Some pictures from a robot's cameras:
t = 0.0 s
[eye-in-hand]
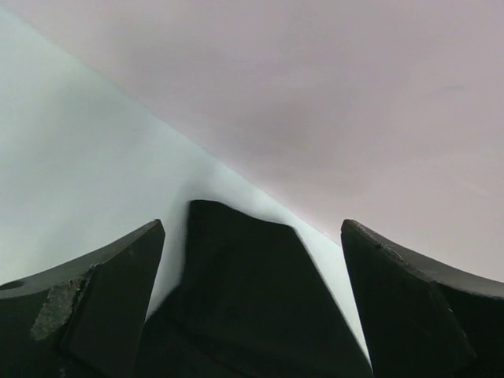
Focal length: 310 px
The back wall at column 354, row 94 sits 13.5 cm from the camera.
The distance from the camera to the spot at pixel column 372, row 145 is 15.7 cm.
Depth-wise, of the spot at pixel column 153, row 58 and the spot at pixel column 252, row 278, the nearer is the spot at pixel column 153, row 58.
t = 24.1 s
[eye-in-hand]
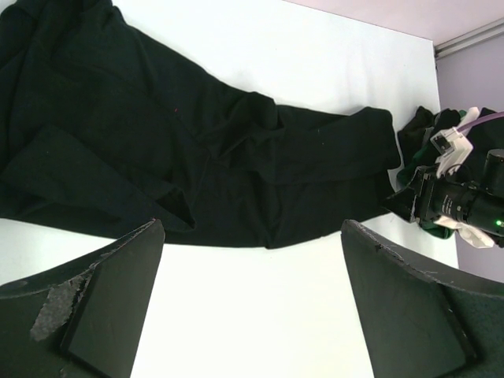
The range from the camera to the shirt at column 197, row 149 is 38.5 cm.
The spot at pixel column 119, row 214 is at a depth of 32.1 cm.
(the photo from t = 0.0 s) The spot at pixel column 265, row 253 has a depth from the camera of 23.4 cm.
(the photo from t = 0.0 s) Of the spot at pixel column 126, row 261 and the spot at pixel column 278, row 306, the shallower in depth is the spot at pixel column 126, row 261.
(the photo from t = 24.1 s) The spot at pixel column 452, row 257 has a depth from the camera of 75.7 cm.
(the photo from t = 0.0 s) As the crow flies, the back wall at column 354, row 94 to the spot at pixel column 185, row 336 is 17.3 cm.
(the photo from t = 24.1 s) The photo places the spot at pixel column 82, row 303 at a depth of 8.1 cm.
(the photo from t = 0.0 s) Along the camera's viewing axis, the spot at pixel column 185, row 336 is 19.6 cm out.
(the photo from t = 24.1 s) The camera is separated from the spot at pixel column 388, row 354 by 10.0 cm.
